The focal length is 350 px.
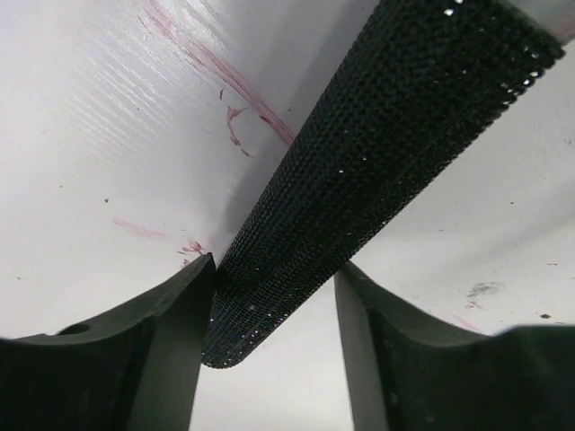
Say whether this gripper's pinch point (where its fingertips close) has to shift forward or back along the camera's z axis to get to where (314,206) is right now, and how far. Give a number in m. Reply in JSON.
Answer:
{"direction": "back", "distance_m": 0.044}

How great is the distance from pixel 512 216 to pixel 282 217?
10.1 cm

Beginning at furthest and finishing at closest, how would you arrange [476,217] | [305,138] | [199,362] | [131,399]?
[476,217] → [199,362] → [305,138] → [131,399]

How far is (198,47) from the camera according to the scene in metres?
0.11

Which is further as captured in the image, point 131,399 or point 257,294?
point 257,294

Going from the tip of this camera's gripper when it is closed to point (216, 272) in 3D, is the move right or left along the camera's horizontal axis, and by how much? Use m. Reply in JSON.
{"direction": "left", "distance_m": 0.025}

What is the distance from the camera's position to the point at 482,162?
0.425 ft

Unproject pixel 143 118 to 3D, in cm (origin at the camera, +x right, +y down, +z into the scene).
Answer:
(-5.3, -3.7, 12.7)

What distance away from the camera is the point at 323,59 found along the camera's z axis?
0.357 feet

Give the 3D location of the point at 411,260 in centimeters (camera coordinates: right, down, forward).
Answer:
(5.9, 2.0, 17.0)

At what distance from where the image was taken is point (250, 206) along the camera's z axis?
15.3 centimetres

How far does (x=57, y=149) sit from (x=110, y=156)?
22 mm

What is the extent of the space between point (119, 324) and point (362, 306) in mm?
58

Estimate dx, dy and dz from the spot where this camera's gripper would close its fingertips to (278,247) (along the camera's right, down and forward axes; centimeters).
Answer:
(0.2, -0.9, -2.9)

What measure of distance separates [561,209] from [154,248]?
0.18 metres

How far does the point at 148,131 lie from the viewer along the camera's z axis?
131 millimetres

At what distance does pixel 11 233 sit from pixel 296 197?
16.2cm

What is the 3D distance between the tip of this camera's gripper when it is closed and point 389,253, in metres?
0.06

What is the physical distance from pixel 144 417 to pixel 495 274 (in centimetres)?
16.5

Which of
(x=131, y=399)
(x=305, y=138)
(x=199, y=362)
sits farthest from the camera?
(x=199, y=362)

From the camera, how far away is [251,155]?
0.443 feet

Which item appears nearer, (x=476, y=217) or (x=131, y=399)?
(x=131, y=399)

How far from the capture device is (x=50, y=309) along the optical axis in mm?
229

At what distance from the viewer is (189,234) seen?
0.17 meters

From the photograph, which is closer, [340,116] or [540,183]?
[340,116]

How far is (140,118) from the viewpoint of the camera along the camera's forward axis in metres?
0.13

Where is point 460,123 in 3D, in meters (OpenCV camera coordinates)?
(0.039, -0.022, 0.079)
